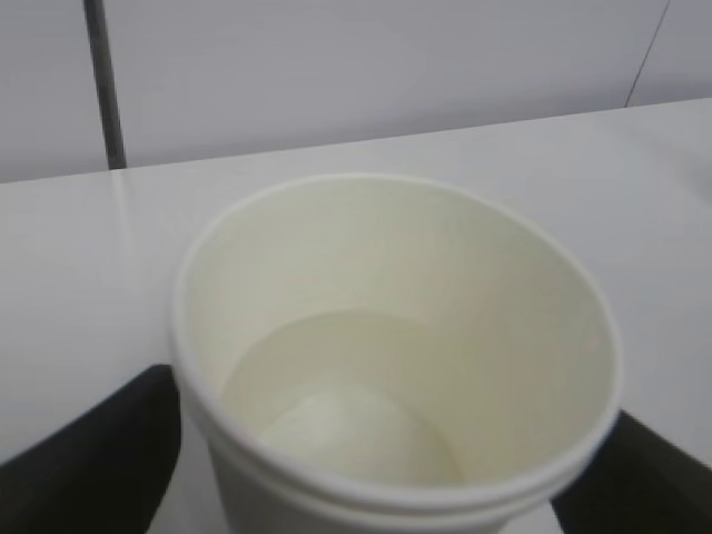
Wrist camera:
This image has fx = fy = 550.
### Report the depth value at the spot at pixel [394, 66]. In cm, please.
32.7 cm

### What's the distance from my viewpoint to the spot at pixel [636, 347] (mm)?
211 mm

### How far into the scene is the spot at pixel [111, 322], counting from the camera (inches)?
7.4 in

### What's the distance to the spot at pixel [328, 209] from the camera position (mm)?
126 mm

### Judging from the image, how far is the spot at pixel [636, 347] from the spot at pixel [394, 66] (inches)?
8.1 in

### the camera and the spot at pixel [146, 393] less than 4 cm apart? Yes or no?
no

